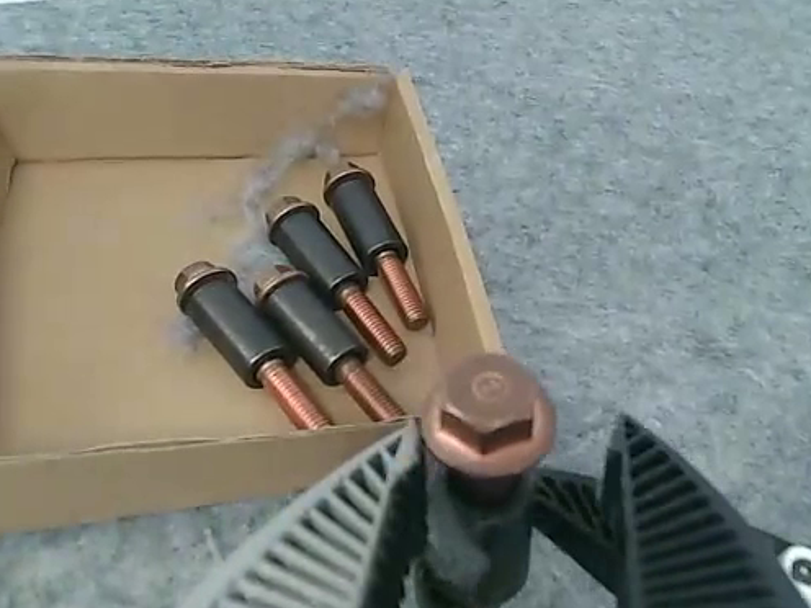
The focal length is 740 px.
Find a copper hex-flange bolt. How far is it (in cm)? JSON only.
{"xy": [489, 419], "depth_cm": 10.9}
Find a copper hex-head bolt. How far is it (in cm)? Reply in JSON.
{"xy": [352, 195], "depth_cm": 28.0}
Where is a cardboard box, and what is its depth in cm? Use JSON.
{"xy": [115, 422], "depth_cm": 23.5}
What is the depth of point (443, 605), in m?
0.145
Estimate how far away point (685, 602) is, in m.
0.088
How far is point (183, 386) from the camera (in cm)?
24.6
